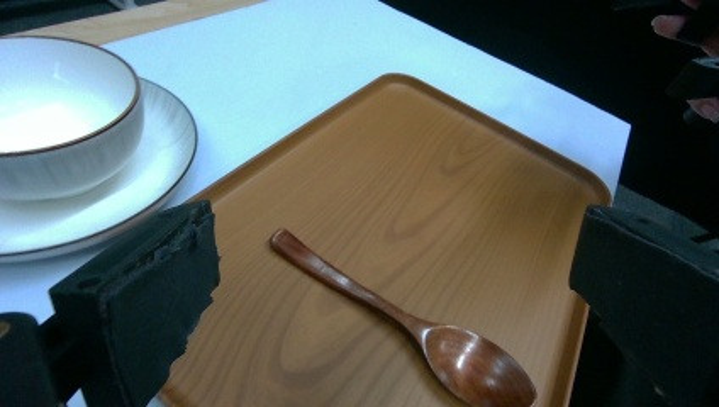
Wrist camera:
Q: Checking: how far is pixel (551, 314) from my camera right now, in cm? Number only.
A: 26.1
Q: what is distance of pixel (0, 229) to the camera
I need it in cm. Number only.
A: 20.9
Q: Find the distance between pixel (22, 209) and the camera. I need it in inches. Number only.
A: 8.8
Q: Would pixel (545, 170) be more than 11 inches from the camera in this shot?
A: yep
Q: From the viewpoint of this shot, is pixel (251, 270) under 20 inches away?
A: yep
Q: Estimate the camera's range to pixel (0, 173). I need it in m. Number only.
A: 0.181
